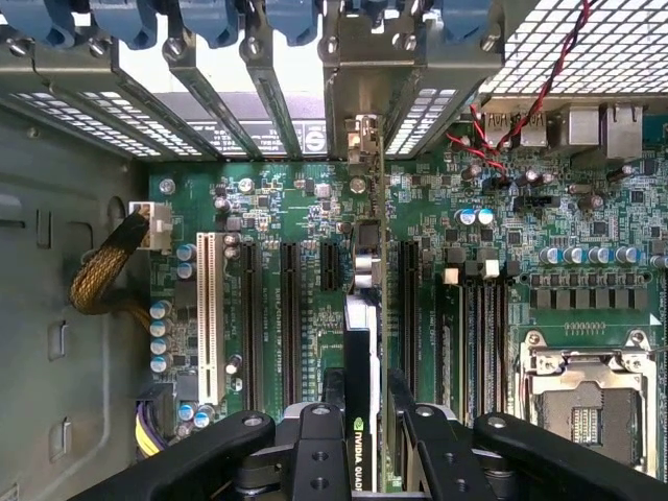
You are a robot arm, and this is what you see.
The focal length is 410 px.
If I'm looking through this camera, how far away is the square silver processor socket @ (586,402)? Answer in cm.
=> Estimated at 21.5 centimeters.
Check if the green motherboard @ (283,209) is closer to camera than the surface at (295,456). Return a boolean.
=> False
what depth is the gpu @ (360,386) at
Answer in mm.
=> About 146 millimeters from the camera.
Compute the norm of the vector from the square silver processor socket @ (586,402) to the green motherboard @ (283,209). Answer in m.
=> I get 0.188 meters.
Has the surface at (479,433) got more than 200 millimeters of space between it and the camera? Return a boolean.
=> False
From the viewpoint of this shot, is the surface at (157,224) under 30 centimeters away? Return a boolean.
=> True
